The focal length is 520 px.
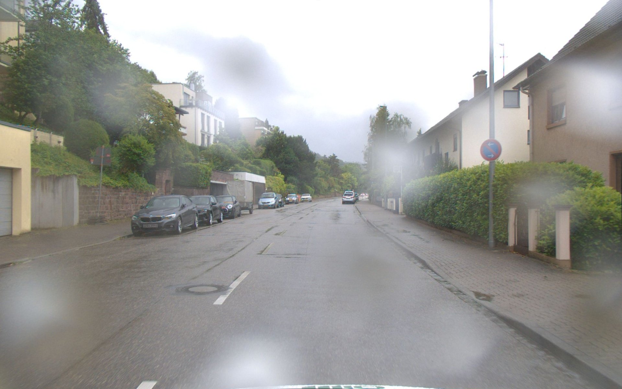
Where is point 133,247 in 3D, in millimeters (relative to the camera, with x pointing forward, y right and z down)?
(16036, -5585, 1638)

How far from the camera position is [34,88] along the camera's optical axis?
26.8 meters

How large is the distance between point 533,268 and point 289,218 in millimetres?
19615

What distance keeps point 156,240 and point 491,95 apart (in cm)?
2849

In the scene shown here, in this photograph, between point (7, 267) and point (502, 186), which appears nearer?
point (7, 267)

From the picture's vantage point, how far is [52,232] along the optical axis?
857 inches

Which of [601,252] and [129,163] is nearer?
[601,252]

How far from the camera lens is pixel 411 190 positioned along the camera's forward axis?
28078 mm

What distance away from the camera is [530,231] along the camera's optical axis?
12.7m

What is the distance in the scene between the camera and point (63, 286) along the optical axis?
9162 mm

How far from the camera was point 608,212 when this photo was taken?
10.9 m

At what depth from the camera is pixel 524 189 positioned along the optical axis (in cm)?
1308

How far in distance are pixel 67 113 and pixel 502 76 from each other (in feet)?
97.2

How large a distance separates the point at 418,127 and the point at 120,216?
4908 cm

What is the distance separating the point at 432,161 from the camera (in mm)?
45706

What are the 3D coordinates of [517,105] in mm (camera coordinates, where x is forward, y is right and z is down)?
(39023, 15009, -6095)

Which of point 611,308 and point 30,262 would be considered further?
point 30,262

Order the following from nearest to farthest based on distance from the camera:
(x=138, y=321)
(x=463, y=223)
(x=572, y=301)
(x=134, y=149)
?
(x=138, y=321), (x=572, y=301), (x=463, y=223), (x=134, y=149)

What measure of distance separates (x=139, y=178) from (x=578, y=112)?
78.8ft

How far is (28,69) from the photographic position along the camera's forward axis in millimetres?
25959

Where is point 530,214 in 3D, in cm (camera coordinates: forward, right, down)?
(1276, 522, 55)

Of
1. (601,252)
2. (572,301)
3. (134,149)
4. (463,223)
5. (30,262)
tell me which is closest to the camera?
(572,301)

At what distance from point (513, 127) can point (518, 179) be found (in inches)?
1082
